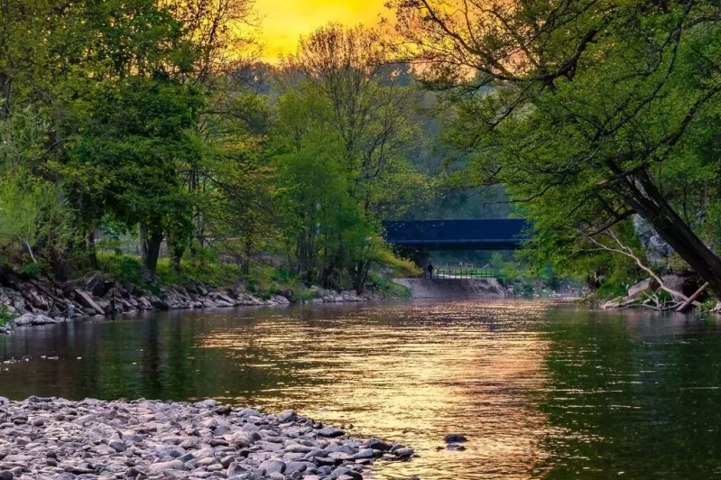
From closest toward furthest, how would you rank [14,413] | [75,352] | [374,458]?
1. [374,458]
2. [14,413]
3. [75,352]

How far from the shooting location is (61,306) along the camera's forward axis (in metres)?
42.2

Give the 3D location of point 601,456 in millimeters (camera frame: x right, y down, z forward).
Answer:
(2426, 2185, 10624)

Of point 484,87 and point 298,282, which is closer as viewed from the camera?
point 484,87

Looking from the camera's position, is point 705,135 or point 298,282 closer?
point 705,135

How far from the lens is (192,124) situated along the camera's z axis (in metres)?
53.1

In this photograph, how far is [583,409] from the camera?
46.7 feet

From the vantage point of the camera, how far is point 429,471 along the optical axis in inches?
402

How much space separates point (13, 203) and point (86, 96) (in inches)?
423

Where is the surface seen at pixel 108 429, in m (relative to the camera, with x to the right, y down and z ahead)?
(-2.76, 2.10, 11.93)

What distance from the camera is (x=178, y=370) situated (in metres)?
20.7

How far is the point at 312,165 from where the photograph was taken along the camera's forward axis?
72.3m

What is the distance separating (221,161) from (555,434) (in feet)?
155

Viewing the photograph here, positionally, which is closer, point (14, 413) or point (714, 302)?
point (14, 413)

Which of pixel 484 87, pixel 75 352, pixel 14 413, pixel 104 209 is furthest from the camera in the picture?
pixel 104 209

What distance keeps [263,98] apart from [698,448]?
195 feet

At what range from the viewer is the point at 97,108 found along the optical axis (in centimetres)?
4955

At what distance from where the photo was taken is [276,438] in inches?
461

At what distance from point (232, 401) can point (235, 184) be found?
43.5m

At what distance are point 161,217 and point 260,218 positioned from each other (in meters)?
8.55

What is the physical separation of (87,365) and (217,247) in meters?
46.6

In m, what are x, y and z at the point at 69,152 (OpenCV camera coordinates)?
(-12.82, -3.81, 48.43)

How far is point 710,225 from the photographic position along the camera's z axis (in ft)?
149
